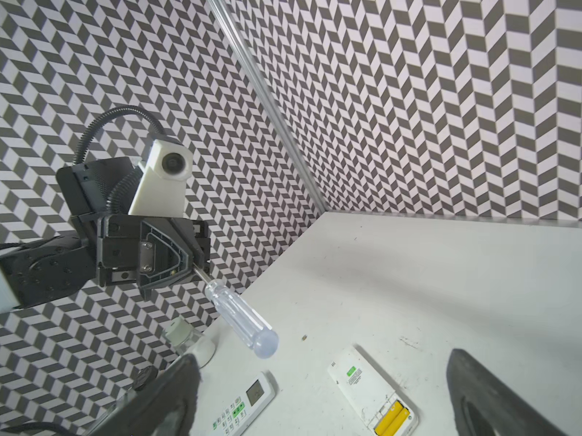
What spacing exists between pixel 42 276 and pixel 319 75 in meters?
0.590

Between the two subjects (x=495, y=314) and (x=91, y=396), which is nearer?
(x=495, y=314)

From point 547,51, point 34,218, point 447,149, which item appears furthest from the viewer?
point 34,218

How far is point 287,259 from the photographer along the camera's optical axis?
0.777 m

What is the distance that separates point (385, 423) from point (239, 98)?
80.3 centimetres

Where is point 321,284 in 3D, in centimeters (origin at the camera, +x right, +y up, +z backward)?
(7.8, -15.2, -57.1)

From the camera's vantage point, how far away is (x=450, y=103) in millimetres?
408

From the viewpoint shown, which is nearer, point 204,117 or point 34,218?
point 34,218

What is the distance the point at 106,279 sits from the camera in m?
0.256

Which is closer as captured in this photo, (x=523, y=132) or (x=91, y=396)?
(x=523, y=132)

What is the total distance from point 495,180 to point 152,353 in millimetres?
906

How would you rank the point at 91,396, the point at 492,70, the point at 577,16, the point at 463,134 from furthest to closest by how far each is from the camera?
the point at 91,396 → the point at 463,134 → the point at 492,70 → the point at 577,16

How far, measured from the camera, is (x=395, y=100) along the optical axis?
1.571 ft

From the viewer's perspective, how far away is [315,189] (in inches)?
35.12

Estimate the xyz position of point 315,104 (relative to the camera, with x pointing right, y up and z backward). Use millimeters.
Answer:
(73, 281, -655)

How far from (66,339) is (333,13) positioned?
0.882m

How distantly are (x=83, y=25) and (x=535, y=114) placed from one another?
878 mm

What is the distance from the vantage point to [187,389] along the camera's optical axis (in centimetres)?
9.0

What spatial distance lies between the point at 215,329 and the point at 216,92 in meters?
0.635

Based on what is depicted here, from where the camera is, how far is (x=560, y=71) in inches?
11.42

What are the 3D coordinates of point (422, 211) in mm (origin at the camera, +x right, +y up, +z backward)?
(332, 15, -579)

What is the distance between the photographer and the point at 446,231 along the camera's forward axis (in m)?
0.476

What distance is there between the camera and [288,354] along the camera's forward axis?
18.34 inches
